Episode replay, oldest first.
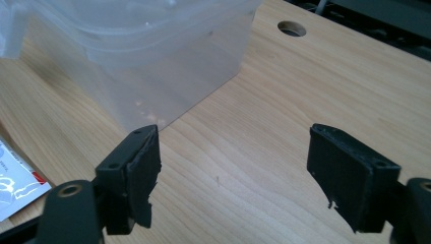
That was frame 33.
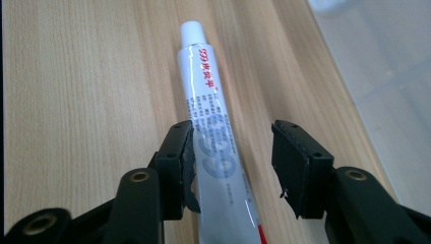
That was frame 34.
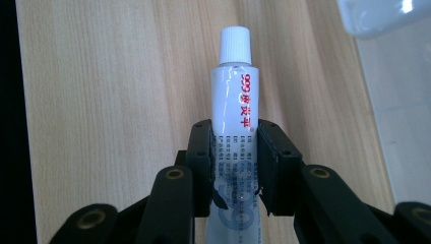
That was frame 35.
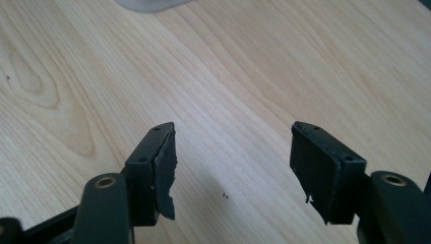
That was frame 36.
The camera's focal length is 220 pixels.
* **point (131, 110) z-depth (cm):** 14.2
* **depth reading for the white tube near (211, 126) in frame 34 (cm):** 10.8
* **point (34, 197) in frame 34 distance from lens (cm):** 11.5
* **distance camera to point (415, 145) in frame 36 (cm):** 20.5
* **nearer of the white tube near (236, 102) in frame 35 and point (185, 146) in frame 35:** white tube near (236, 102) in frame 35
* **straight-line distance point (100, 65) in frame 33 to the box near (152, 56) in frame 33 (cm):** 3.4
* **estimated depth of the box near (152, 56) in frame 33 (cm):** 15.2
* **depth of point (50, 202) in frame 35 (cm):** 12.6
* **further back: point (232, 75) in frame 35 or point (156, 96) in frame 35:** point (156, 96) in frame 35
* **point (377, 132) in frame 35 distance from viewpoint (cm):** 12.8
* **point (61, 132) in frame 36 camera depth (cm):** 12.5
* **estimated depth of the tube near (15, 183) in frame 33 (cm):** 16.6
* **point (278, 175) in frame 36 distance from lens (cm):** 15.3
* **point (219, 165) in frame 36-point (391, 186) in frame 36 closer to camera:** point (391, 186) in frame 36
